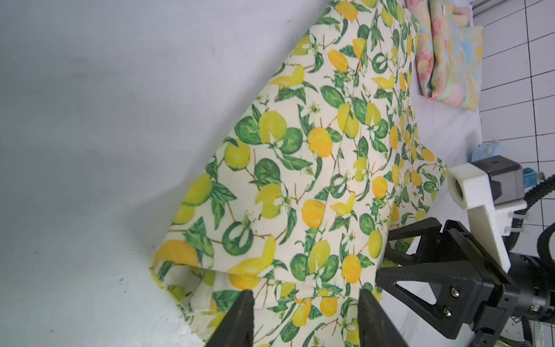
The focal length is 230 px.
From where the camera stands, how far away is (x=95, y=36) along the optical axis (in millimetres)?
136

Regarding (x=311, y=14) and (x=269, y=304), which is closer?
(x=269, y=304)

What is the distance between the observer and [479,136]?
1.603ft

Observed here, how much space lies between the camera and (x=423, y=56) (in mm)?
323

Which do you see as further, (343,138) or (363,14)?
(363,14)

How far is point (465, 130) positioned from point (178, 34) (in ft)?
1.746

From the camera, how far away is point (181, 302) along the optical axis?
146mm

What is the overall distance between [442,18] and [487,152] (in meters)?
0.257

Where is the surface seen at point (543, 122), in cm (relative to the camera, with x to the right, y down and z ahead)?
(60.9, -11.0, 46.3)

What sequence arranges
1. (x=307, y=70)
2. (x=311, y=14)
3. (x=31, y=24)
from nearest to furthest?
1. (x=31, y=24)
2. (x=307, y=70)
3. (x=311, y=14)

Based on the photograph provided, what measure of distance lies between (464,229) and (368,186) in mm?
113

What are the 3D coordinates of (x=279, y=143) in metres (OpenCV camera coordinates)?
(0.002, -0.020, 0.166)

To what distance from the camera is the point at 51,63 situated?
0.420ft

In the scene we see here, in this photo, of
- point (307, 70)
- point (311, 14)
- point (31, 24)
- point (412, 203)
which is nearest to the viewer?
point (31, 24)

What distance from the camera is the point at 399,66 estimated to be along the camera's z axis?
261mm

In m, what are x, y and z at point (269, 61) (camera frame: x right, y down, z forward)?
(-0.005, -0.087, 0.192)

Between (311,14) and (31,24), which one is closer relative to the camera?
(31,24)

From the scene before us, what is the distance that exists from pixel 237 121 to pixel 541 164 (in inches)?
27.68

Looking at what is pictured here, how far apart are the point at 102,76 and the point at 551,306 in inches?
14.43

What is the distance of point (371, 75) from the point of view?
226mm

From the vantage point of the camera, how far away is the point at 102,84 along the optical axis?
5.42 inches

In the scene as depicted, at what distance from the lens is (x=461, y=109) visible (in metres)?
0.433

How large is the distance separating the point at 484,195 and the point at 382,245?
0.099 meters
